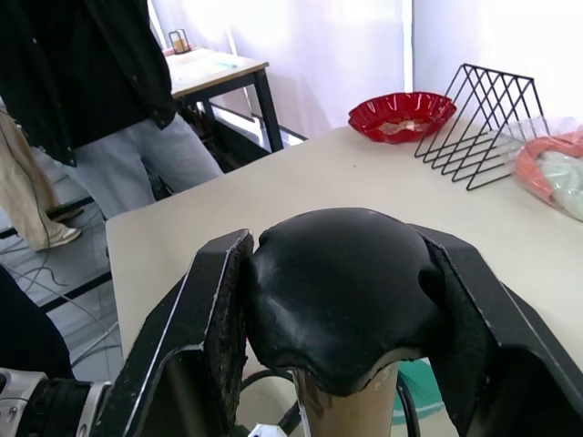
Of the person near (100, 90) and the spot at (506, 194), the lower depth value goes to the spot at (506, 194).
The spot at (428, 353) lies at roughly 7 centimetres from the camera.
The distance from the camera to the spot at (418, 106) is 86 centimetres.
